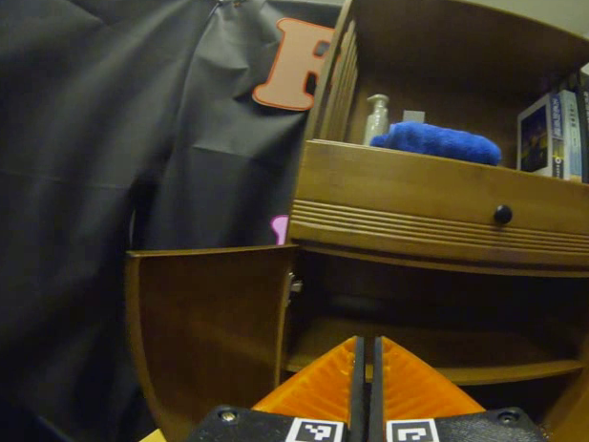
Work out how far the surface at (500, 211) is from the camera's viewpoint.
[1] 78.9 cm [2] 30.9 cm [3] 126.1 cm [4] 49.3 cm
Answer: 2
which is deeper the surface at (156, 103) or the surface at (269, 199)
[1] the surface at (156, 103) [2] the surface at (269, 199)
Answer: 2
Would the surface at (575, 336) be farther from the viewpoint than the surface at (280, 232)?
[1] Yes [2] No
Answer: 2
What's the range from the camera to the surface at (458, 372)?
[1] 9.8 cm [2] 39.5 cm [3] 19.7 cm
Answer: 2
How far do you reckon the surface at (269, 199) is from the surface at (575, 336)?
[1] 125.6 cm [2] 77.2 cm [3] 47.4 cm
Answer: 2
